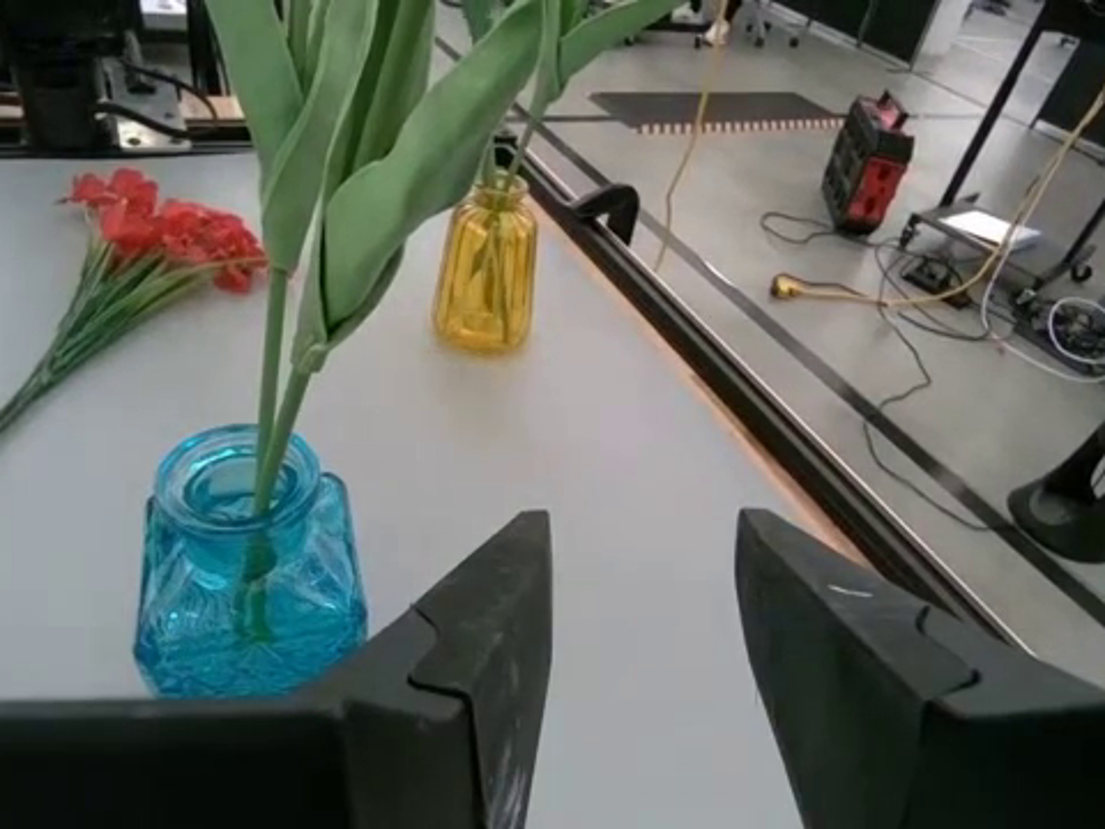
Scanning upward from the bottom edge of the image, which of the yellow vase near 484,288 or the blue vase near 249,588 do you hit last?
The yellow vase

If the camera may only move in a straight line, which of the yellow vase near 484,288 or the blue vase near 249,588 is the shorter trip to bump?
The blue vase

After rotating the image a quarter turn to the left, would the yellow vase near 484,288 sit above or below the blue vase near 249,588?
Above

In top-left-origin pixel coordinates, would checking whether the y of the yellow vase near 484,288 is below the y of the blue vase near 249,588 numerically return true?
Yes

